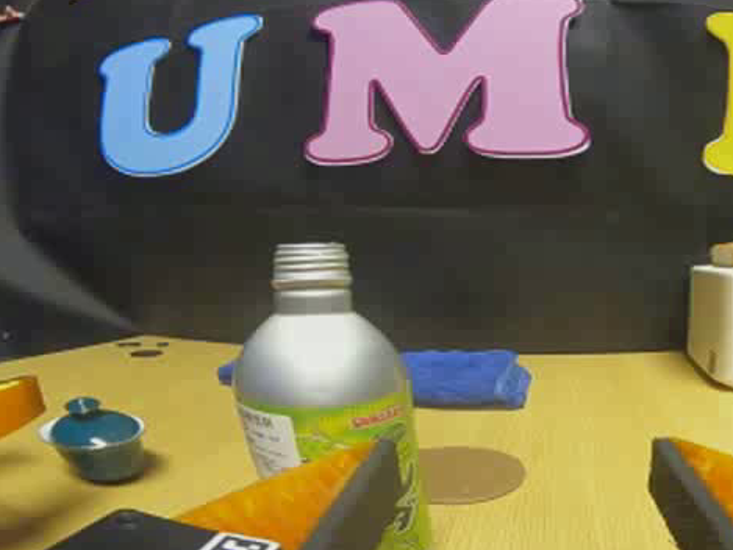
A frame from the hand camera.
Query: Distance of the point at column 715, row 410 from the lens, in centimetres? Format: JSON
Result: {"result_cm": 35.6}
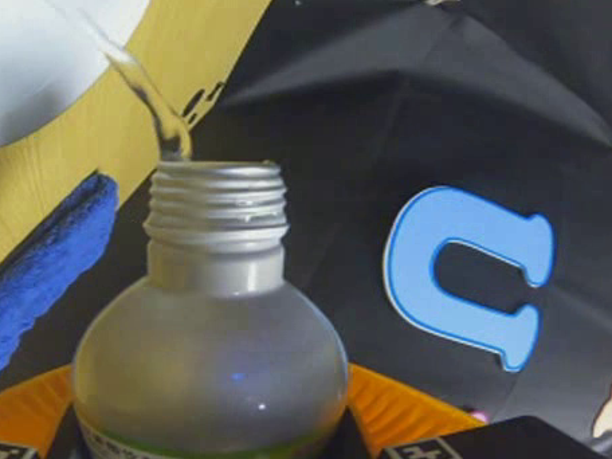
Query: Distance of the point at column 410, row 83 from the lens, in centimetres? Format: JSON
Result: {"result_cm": 76.0}
